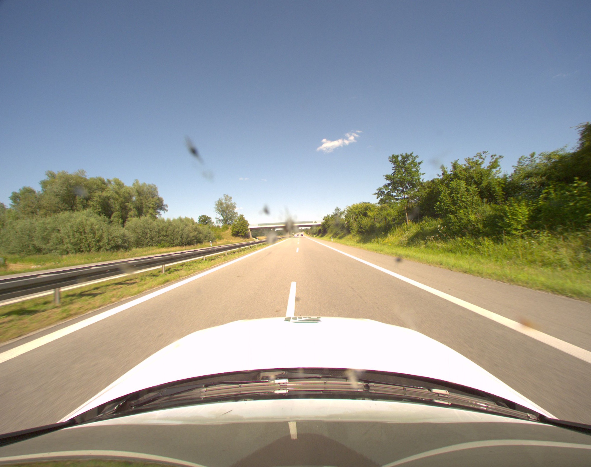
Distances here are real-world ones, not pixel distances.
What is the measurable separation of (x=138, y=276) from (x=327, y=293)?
7616 millimetres

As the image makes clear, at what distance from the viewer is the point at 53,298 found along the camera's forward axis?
19.0 ft

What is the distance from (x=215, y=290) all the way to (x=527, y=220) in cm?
1470

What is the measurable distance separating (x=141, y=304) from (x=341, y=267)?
7240mm

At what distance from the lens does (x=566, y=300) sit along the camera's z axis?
4.61 m

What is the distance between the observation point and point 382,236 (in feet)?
96.5

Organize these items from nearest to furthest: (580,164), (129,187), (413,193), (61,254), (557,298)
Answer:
(557,298)
(580,164)
(413,193)
(61,254)
(129,187)

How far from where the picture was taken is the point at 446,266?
31.2ft

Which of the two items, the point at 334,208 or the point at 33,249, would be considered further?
the point at 334,208

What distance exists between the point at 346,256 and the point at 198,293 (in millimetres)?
10183

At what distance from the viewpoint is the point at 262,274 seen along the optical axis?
27.6 ft

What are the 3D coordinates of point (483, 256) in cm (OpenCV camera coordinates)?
(986, 119, 1140)

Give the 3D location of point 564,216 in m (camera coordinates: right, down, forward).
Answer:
(12.03, -0.74, 9.66)

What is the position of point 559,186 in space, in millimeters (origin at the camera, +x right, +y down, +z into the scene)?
(12063, -2093, 9851)

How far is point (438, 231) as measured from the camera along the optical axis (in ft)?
60.0

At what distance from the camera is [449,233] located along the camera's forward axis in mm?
15572

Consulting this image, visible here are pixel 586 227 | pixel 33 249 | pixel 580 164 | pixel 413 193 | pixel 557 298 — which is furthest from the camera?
pixel 33 249

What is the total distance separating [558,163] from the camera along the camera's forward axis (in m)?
10.5

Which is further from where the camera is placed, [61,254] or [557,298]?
[61,254]

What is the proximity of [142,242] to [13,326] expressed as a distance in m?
56.6

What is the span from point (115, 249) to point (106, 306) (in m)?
47.7

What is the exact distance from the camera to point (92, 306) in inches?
193

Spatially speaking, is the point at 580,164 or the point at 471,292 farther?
the point at 580,164
